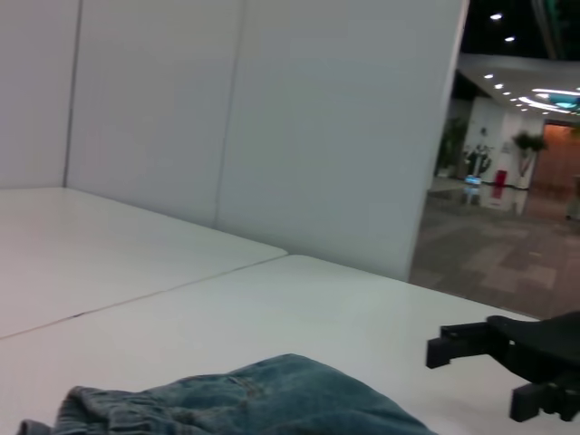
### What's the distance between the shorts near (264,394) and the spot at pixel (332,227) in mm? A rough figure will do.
591 mm

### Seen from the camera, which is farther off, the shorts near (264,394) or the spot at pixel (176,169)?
the spot at pixel (176,169)

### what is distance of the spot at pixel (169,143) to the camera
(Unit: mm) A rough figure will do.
1111 mm

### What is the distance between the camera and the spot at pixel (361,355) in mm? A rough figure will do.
563 mm

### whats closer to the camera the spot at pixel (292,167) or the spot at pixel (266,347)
the spot at pixel (266,347)

